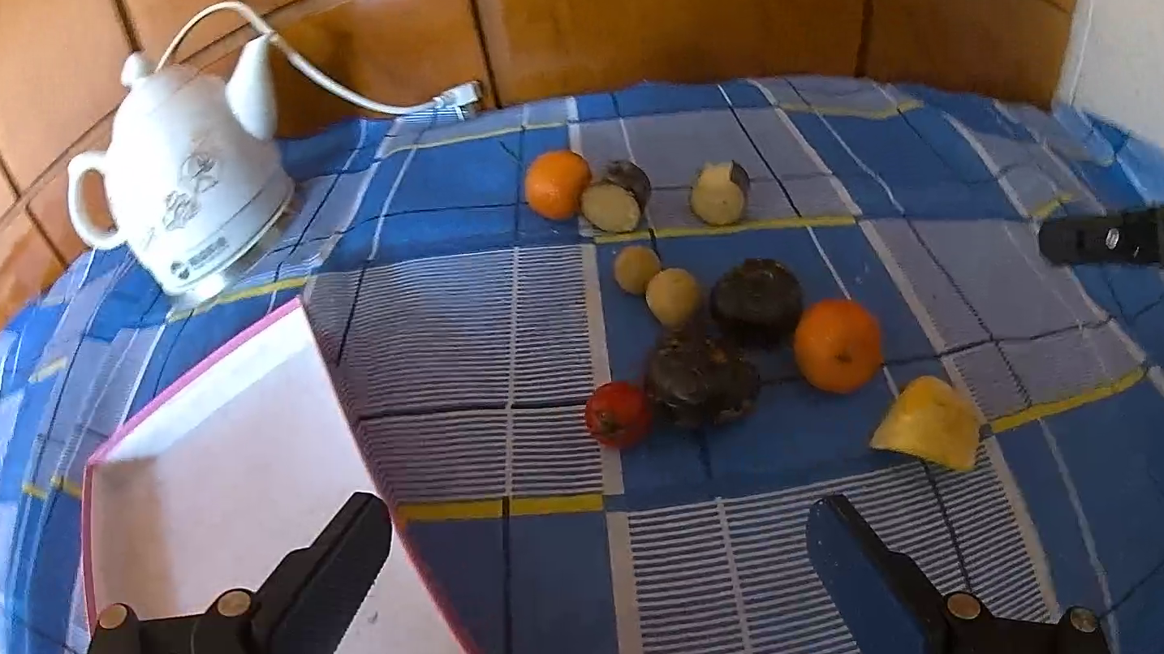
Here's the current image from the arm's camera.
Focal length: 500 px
<question>Which is more compact in actual size, the red tomato located at <617, 415> or the orange located at <838, 335>?
(1) the red tomato
(2) the orange</question>
<answer>1</answer>
<question>Relative to the white kettle, tell me if the red tomato located at <617, 415> is right or left in the image.
(1) left
(2) right</question>
<answer>2</answer>
<question>In camera depth, does carrying the white kettle to the yellow chunk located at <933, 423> take it farther from the lens or closer to the lens?
(1) farther
(2) closer</question>
<answer>2</answer>
<question>Is the white kettle positioned on the right or on the left of the yellow chunk, as seen in the image?
(1) left
(2) right</question>
<answer>1</answer>
<question>Taking the white kettle as the starting point, is the red tomato located at <617, 415> up or down in the frame?
(1) up
(2) down</question>
<answer>2</answer>
<question>In terms of the image's left and right, which way does the red tomato located at <617, 415> go to reach the orange located at <838, 335>?
(1) right
(2) left</question>
<answer>1</answer>
